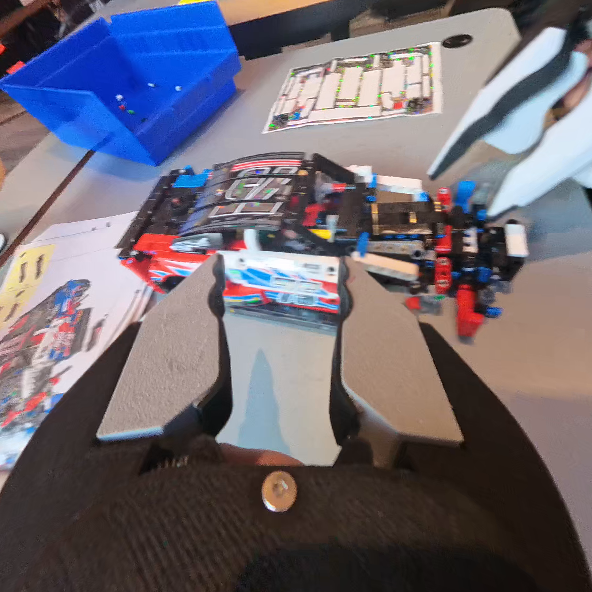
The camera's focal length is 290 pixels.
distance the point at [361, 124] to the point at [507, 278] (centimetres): 23
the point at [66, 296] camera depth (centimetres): 28
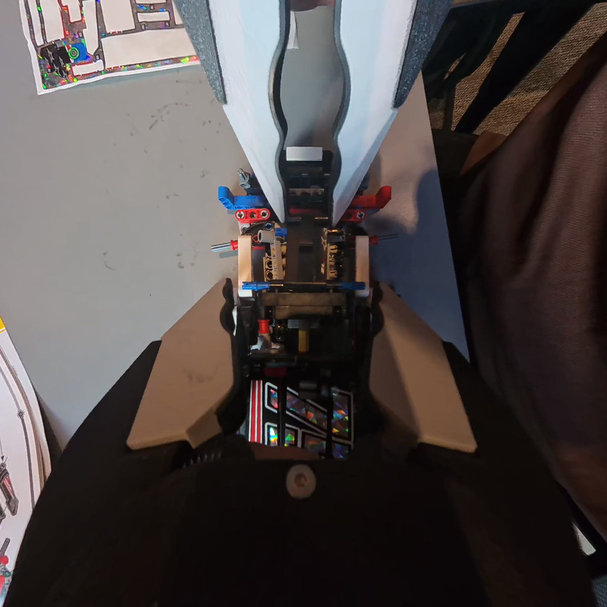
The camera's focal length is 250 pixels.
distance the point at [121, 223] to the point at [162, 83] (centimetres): 11
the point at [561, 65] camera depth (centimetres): 82
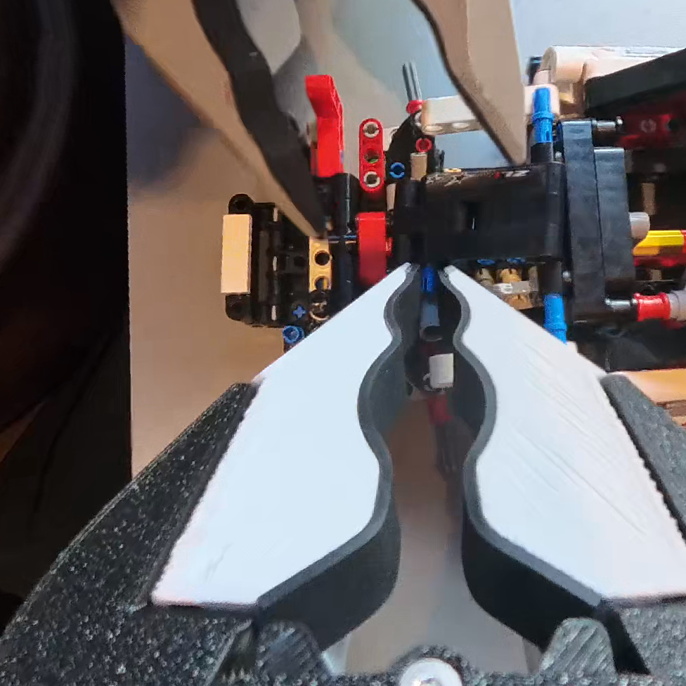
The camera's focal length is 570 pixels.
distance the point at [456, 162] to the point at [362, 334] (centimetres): 11
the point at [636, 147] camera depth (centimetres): 16
